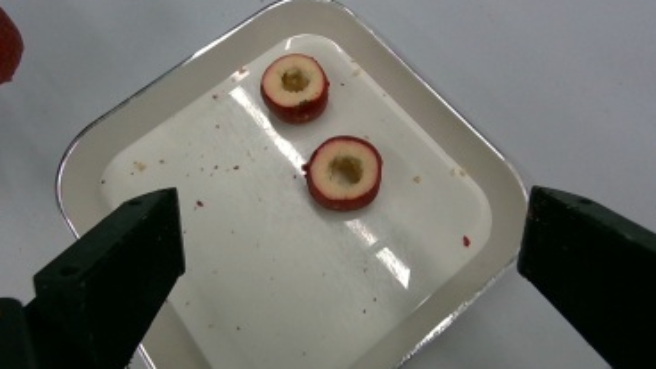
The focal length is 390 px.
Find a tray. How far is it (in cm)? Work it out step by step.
Position in the image: (319, 291)
Endpoints: (192, 58), (397, 366)
Apparent size = √((397 − 192)² + (366 − 58)²) = 370 px
Real size ≈ 15.0 cm
Distance from the camera = focal length × real size ÷ apparent size = 390 × 15.0 ÷ 370 = 15.8 cm
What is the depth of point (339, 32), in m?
0.185
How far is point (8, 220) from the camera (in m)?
0.172
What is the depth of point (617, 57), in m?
0.183
